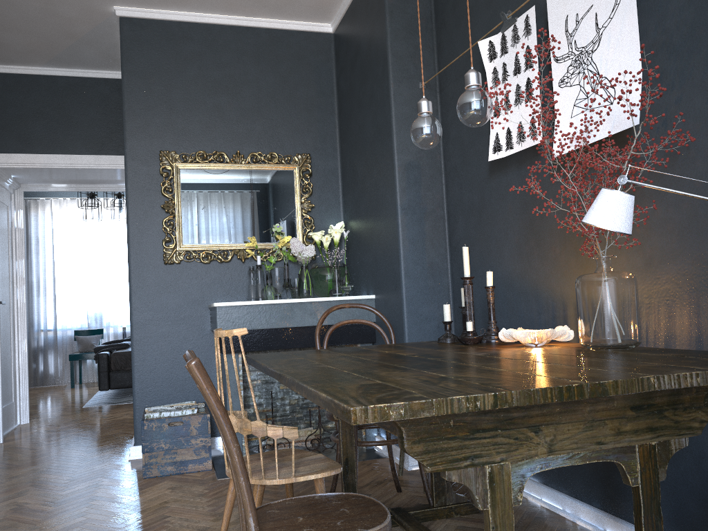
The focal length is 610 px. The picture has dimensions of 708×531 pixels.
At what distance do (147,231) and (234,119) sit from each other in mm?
997

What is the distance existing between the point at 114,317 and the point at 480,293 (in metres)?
7.48

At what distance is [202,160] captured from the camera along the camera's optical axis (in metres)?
4.21

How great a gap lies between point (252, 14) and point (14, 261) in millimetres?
3239

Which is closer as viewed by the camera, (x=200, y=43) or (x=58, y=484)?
(x=58, y=484)

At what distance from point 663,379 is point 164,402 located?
136 inches

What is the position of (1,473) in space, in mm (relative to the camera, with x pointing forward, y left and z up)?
(3760, 2160, -1218)

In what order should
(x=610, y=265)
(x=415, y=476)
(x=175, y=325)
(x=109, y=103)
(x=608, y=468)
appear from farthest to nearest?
(x=109, y=103)
(x=175, y=325)
(x=415, y=476)
(x=608, y=468)
(x=610, y=265)

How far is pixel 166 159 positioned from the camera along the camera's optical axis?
4139mm

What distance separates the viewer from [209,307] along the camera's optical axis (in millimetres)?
4063

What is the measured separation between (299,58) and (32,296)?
658cm

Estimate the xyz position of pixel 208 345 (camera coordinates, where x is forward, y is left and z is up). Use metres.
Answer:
(4.17, 0.99, -0.48)

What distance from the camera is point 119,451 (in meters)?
4.23

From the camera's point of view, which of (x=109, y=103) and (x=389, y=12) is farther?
(x=109, y=103)

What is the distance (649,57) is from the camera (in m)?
2.02

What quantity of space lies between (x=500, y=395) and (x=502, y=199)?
1.94 meters

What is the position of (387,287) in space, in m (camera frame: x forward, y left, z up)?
(3.65, -0.20, -0.07)

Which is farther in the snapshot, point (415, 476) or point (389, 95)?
point (389, 95)

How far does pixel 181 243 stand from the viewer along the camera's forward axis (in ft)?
13.6

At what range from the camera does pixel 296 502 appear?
1596 millimetres

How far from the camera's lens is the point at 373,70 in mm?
3743

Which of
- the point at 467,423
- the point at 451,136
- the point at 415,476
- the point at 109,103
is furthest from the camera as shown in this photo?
the point at 109,103

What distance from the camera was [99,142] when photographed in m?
5.13
